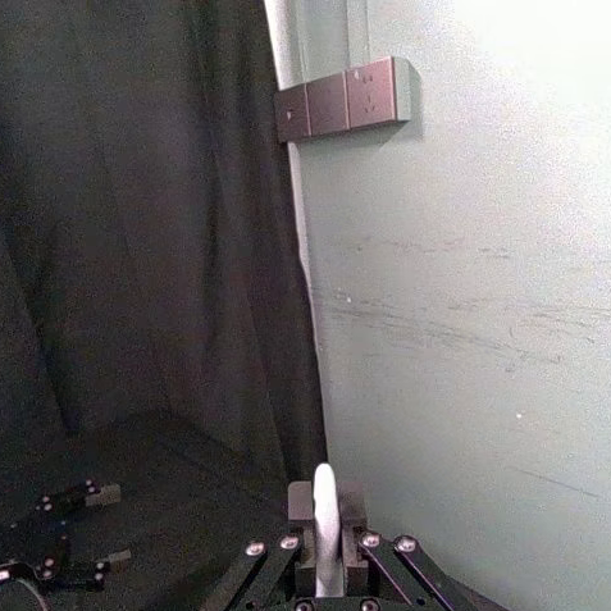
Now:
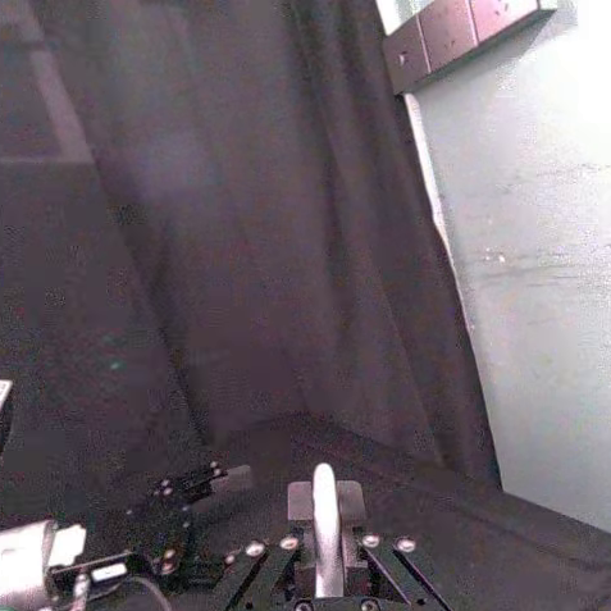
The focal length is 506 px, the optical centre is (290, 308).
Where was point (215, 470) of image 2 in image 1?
[90, 488]
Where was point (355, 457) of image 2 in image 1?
[207, 461]
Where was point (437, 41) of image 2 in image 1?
[318, 112]
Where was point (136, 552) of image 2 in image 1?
[20, 562]
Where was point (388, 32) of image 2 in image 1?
[280, 88]
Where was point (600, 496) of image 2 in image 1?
[396, 492]
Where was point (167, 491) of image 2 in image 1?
[47, 507]
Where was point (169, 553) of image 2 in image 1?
[50, 562]
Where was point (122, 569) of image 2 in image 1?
[5, 575]
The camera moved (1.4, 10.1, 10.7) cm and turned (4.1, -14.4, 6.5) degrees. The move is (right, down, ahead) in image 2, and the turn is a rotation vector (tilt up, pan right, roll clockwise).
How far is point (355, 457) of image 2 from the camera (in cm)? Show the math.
Same point in image 1: (207, 461)
Lens distortion: small
Without the rotation = (207, 461) rotated by (-4.1, 14.4, -6.5) degrees = (355, 502)
Shift in y = 502 - 457 = 45 px
Pixels from centre = 502 - 308 = 194 px
Depth = (focal length * move down - pixels from centre * move ahead) / shift = (506 * 10.1 - 194 * 10.7) / 45 = (5110.6 - 2075.8) / 45 = 3034.8 / 45 = 67.4 cm
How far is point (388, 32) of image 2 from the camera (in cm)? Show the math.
Same point in image 1: (280, 88)
Lens distortion: small
Without the rotation = (280, 88) rotated by (-4.1, 14.4, -6.5) degrees = (384, 121)
Shift in y = 121 - 32 = 89 px
Pixels from centre = 121 - 308 = -187 px
Depth = (focal length * move down - pixels from centre * move ahead) / shift = (506 * 10.1 - (-187) * 10.7) / 89 = (5110.6 - (-2000.9)) / 89 = 7111.5 / 89 = 79.9 cm
